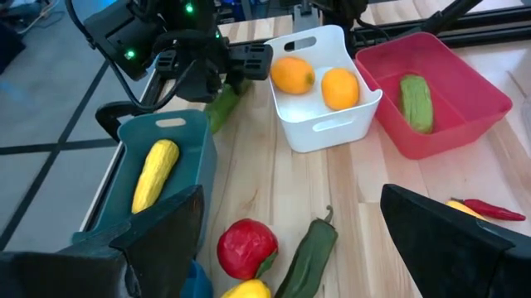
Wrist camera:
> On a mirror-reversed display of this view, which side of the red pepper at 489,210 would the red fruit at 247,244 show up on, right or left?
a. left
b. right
b.
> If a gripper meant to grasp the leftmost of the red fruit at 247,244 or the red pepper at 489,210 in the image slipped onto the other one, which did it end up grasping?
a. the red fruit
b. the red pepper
b.
